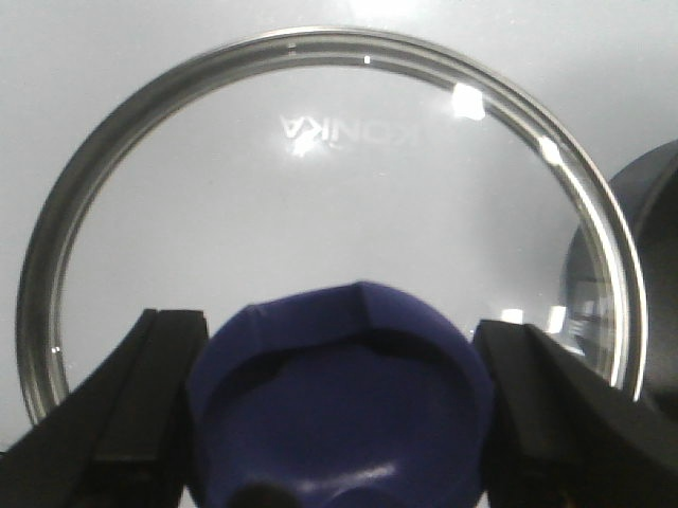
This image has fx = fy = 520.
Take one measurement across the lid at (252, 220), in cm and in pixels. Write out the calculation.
True size: about 17.5 cm
Edges: (35, 229), (614, 205)
Size in pixels = sqrt((614 - 35)^2 + (229 - 205)^2) = 579 px
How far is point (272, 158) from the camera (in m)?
0.299
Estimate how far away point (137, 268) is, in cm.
30.6
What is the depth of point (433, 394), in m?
0.088
